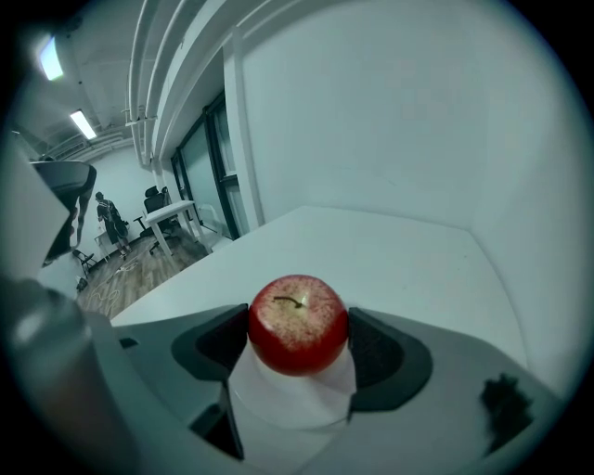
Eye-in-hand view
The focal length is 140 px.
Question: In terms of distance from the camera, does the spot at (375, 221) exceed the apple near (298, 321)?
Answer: yes

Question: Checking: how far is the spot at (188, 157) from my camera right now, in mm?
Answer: 1862 millimetres

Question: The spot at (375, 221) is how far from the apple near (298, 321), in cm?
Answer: 38.9 centimetres

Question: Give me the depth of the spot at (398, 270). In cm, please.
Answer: 20.3 centimetres

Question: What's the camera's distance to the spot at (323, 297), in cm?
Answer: 7.9 centimetres

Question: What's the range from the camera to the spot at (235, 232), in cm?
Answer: 174.7 centimetres

